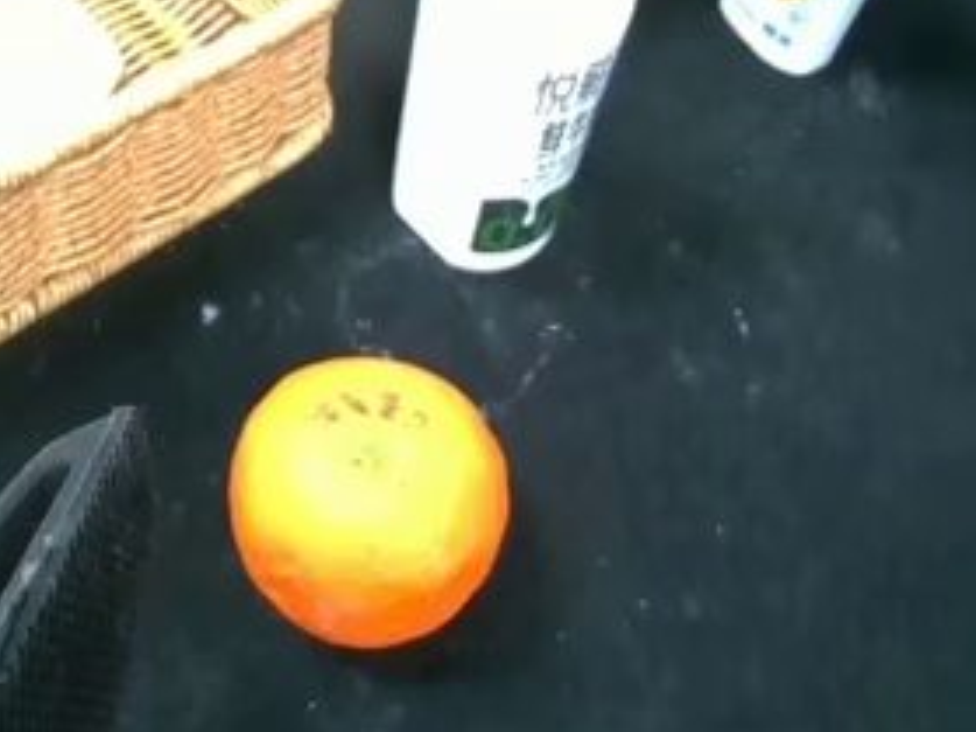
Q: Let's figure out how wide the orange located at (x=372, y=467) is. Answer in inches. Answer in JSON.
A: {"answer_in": 2.7}
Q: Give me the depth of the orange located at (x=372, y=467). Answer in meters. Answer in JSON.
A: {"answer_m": 0.268}
